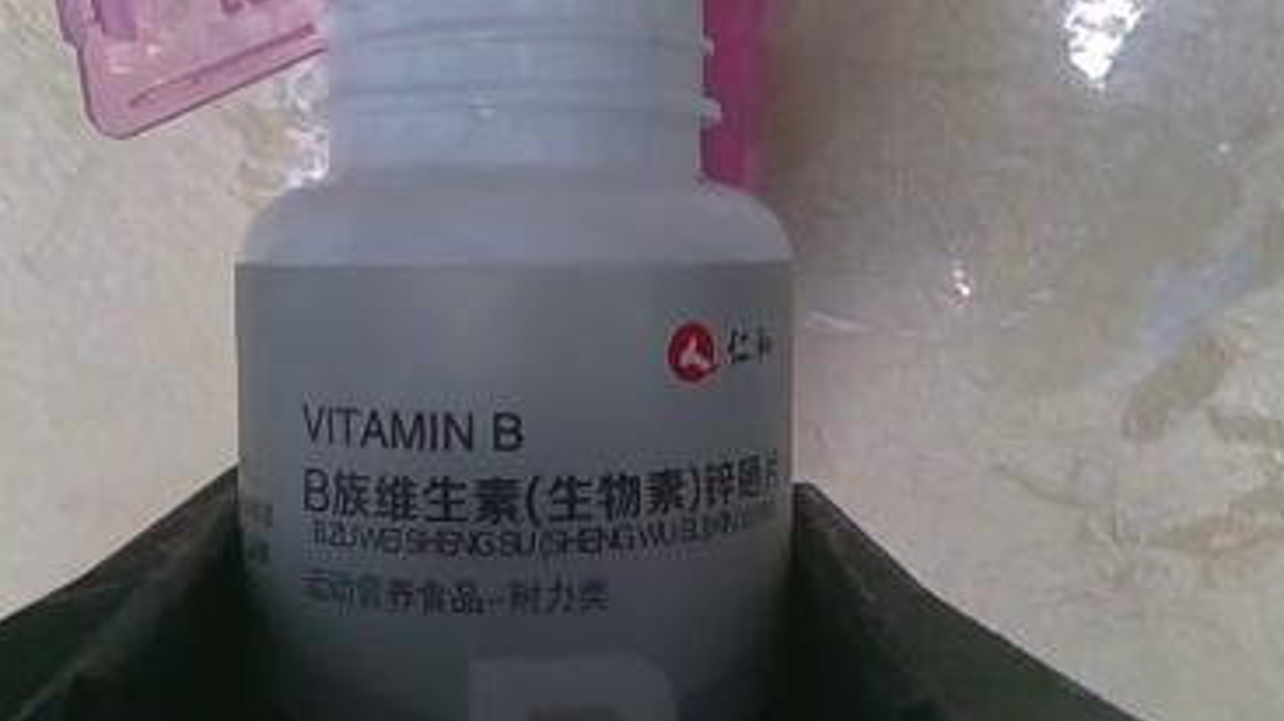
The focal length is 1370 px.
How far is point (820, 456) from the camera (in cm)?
19.8
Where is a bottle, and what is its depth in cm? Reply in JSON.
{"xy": [516, 330], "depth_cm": 10.2}
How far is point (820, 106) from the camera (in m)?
0.169
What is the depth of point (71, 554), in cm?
24.3
